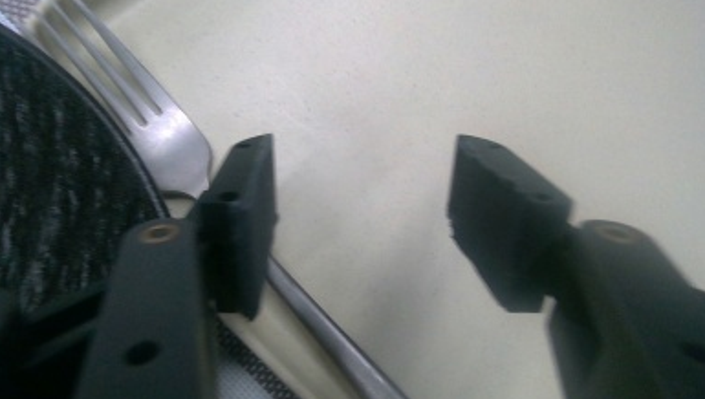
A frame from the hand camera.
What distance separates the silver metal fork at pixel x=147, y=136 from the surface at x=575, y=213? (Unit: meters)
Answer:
0.154 m
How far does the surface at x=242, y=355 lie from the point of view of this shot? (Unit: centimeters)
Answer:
11.9 cm
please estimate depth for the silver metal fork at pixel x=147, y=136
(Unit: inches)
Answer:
4.8 in
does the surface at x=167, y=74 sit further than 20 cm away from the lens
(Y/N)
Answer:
N
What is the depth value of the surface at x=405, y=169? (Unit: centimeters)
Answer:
14.1 cm
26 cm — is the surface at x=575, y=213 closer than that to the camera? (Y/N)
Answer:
Y
